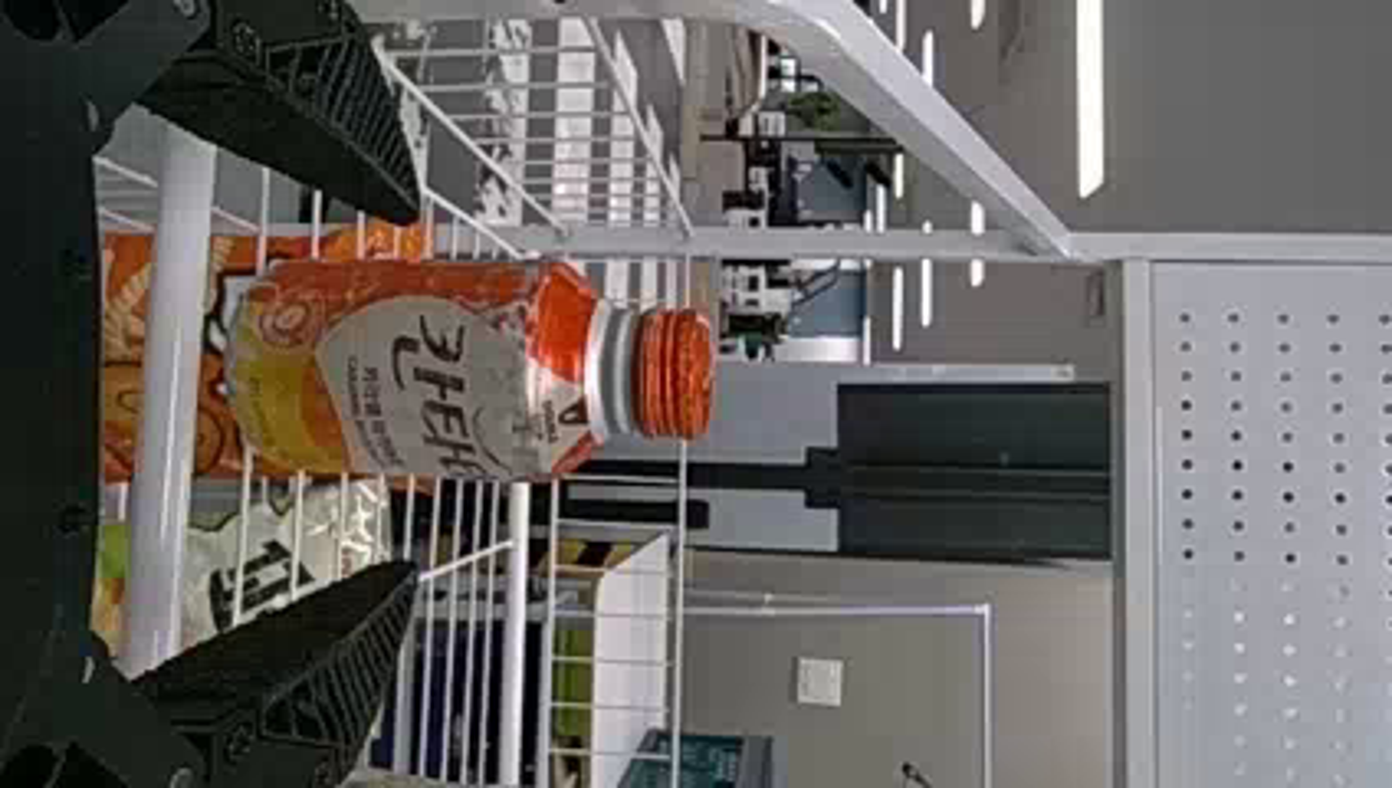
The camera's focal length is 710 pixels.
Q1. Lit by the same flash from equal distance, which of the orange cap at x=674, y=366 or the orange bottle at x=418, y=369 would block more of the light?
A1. The orange bottle.

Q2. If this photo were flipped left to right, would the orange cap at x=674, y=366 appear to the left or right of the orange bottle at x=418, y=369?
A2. Left.

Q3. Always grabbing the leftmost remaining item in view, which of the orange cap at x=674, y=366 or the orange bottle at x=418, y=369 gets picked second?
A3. The orange cap.

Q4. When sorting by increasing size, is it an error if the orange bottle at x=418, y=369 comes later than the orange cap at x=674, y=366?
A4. No.

